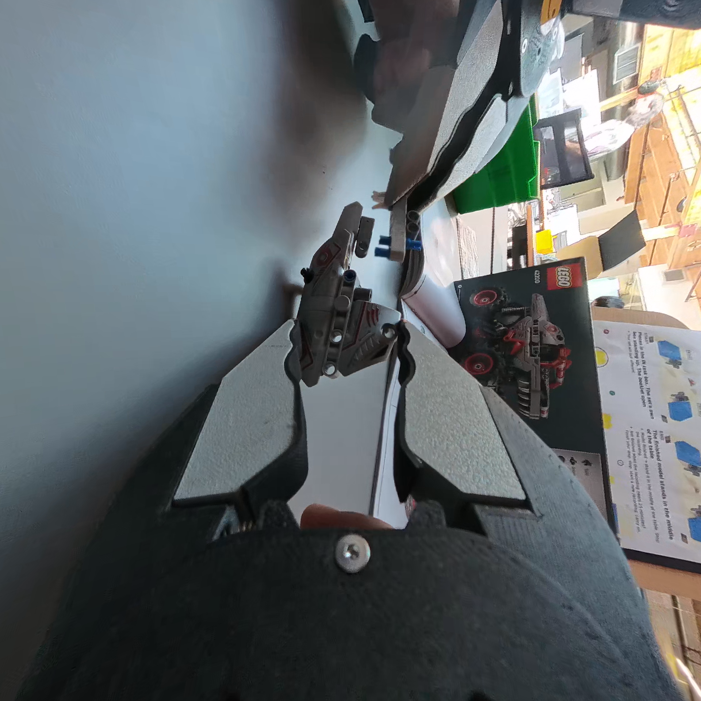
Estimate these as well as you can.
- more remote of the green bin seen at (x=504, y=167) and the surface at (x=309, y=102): The green bin seen at (x=504, y=167)
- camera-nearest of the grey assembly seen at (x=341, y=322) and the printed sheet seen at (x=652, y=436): The grey assembly
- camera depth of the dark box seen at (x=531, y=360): 11.9 inches
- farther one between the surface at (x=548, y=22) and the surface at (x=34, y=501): The surface at (x=548, y=22)
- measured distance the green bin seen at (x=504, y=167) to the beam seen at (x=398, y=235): 12.7 inches
